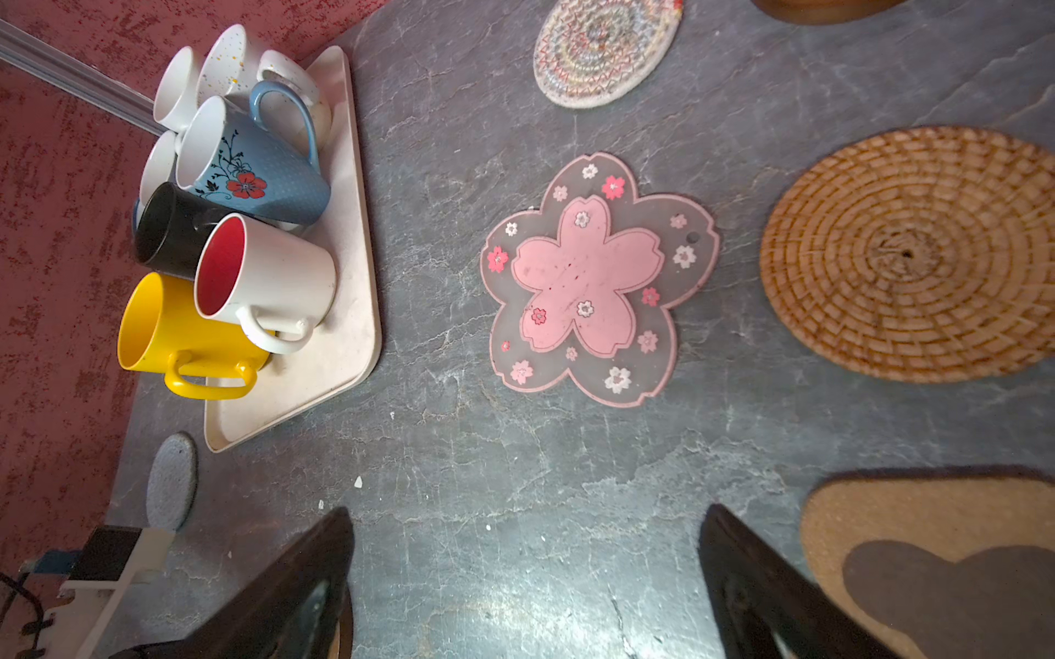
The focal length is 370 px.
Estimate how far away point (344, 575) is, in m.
0.092
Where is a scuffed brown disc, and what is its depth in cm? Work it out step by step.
Position in the image: (910, 273)
Edges: (908, 130), (908, 381)
Size in pixels = 381 − 130 = 251 px
Physical size ≈ 10.6 cm
Distance = focal length × physical size / size in pixels = 370 × 10.6 / 251 = 15.6 cm
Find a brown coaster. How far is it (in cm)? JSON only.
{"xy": [932, 554], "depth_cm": 13.9}
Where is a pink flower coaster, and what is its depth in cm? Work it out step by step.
Position in the image: (591, 264)
Edges: (546, 388), (632, 174)
Size in pixels = √((632 − 546)² + (388 − 174)²) = 231 px
Physical size ≈ 13.6 cm
Distance = focal length × physical size / size in pixels = 370 × 13.6 / 231 = 21.8 cm
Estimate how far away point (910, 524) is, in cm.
14.3
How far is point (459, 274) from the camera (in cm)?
28.8
